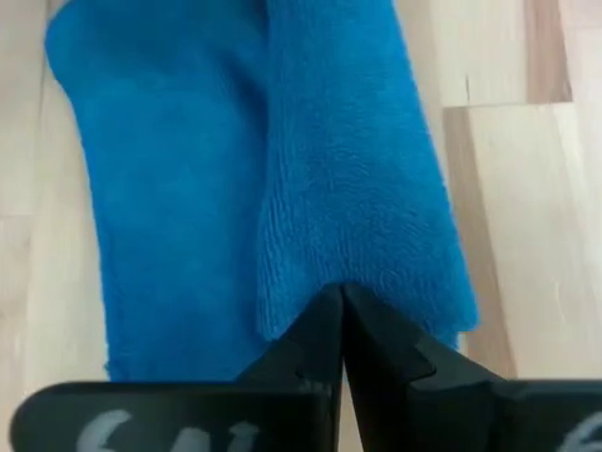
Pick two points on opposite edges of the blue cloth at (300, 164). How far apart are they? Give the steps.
True size ≈ 10.3 cm
Edges: (93, 205), (429, 140)
Size in pixels = √((429 - 93)² + (205 - 140)²) = 342 px
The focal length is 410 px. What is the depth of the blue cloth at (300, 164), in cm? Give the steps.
Distance from the camera = focal length × true size / size in pixels = 410 × 10.3 / 342 = 12.3 cm
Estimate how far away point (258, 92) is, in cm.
12.7
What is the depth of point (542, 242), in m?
0.124
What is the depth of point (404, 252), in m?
0.110
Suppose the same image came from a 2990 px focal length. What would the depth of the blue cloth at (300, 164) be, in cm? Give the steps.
Distance from the camera = focal length × true size / size in pixels = 2990 × 10.3 / 342 = 90.0 cm
